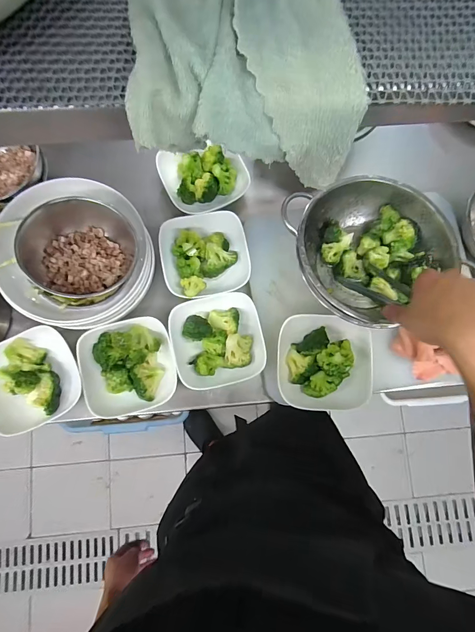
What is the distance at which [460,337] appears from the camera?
1.014 ft

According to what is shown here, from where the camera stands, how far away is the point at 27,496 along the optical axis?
1.364 m

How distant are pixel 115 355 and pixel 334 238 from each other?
408mm

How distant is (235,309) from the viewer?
23.20 inches

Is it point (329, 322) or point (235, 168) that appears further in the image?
point (235, 168)

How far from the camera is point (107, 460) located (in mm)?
1370

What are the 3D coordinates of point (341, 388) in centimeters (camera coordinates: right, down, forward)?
(16.9, 11.8, 55.0)

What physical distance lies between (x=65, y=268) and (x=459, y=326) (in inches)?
19.48

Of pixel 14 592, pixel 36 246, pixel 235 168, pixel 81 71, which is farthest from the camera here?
pixel 14 592

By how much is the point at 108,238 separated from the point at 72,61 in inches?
12.98

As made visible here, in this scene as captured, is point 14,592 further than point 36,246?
Yes

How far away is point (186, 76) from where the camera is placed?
0.196 meters

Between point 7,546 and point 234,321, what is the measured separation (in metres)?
1.509

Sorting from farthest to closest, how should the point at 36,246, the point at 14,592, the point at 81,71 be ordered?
the point at 14,592 > the point at 36,246 > the point at 81,71

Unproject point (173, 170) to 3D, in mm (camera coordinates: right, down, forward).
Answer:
(-121, -277, 638)

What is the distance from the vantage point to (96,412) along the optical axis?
1.787ft

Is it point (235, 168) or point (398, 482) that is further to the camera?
point (398, 482)

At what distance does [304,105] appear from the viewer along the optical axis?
208 mm

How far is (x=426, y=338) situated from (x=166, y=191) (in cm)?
49.4

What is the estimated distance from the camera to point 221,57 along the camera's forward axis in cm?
19.5

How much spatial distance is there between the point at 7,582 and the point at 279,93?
1852 mm

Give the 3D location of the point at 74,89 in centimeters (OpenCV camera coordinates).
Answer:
(-10.0, -14.0, 20.7)

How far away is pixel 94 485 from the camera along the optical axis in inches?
54.37
